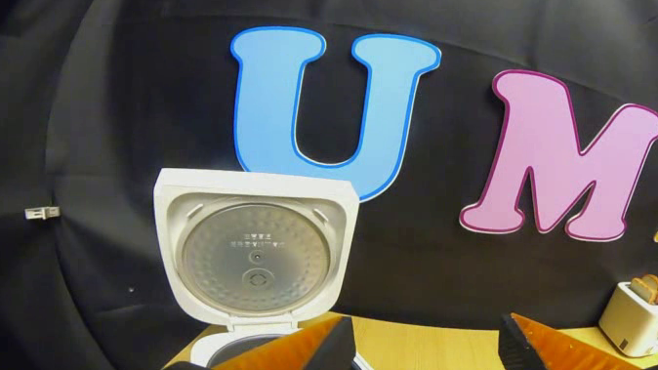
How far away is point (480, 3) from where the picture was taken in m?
0.360

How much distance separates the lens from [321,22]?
0.432 metres

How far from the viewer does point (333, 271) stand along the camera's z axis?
17.15 inches

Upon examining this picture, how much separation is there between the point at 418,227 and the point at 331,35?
1.288ft

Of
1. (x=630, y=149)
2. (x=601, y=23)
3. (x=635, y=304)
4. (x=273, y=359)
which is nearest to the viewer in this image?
(x=273, y=359)

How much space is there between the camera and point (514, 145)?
0.419 meters

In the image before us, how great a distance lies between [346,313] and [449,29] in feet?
2.288

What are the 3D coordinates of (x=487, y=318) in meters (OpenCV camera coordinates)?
(0.345, 0.365, 0.600)

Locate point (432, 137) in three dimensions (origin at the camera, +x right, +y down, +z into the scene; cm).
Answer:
(15.7, -8.4, 45.4)

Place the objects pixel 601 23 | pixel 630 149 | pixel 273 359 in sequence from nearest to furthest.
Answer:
1. pixel 273 359
2. pixel 601 23
3. pixel 630 149

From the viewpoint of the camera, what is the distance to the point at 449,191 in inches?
18.99

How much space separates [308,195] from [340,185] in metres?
0.051

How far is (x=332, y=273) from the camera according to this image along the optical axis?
437 mm

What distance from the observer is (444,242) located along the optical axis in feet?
1.729

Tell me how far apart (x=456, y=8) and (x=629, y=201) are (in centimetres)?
51.3

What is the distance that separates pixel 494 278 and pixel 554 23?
55.9cm

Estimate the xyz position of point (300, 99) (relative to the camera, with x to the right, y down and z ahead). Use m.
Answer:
(-0.051, -0.151, 0.480)

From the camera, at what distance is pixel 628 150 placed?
34.8 centimetres

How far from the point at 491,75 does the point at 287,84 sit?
1.038 feet

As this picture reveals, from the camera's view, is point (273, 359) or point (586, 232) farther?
point (586, 232)

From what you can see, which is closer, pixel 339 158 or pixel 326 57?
pixel 326 57

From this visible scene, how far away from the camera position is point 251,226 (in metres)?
0.365

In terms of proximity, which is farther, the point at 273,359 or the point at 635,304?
the point at 635,304
